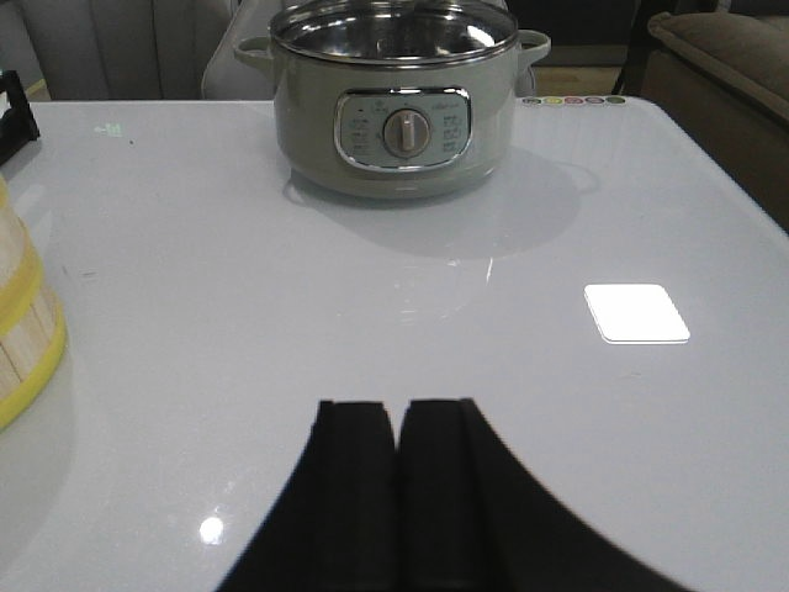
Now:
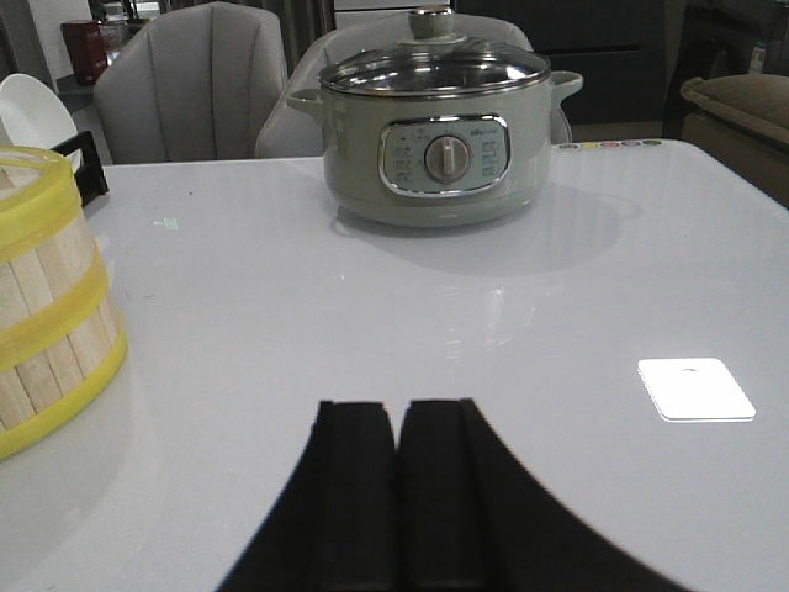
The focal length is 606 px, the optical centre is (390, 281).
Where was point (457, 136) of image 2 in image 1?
[418, 110]
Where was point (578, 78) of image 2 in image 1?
[546, 41]
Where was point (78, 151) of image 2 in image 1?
[3, 94]
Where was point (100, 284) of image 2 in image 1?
[33, 278]
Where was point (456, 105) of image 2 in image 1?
[418, 77]
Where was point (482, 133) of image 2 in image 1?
[444, 107]
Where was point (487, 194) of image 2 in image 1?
[447, 169]
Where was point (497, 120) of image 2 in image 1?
[460, 93]
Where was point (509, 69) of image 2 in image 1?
[476, 30]
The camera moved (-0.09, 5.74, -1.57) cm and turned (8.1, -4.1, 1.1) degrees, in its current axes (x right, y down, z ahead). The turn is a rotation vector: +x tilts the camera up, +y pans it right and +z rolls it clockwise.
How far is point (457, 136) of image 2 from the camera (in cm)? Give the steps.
Same point in image 1: (418, 110)
Lens distortion: small
Without the rotation = (418, 110) rotated by (-8.1, 4.1, -1.1) degrees = (458, 198)
Parallax in y = 198 - 136 = 62 px
Pixels from centre = 198 - 281 = -83 px
Depth = (focal length * move down - pixels from centre * move ahead) / parallax = (606 * 5.74 - (-83) * (-1.57)) / 62 = (3478.44 - 130.31) / 62 = 3348.13 / 62 = 54.0 cm
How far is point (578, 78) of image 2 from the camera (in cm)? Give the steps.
Same point in image 1: (546, 41)
Lens distortion: small
Without the rotation = (546, 41) rotated by (-8.1, 4.1, -1.1) degrees = (581, 128)
Parallax in y = 128 - 78 = 50 px
Pixels from centre = 128 - 281 = -153 px
Depth = (focal length * move down - pixels from centre * move ahead) / parallax = (606 * 5.74 - (-153) * (-1.57)) / 50 = (3478.44 - 240.21) / 50 = 3238.23 / 50 = 64.8 cm
